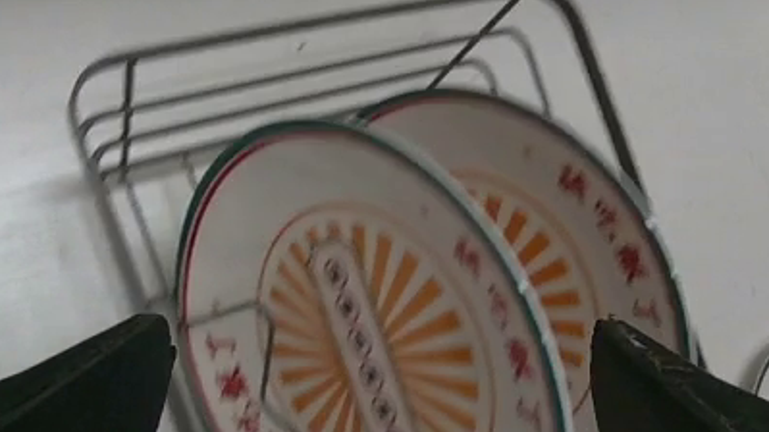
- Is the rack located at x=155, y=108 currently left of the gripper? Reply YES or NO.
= YES
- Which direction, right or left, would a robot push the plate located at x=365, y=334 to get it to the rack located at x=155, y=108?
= left
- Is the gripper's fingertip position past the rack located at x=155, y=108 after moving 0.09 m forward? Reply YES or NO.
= NO
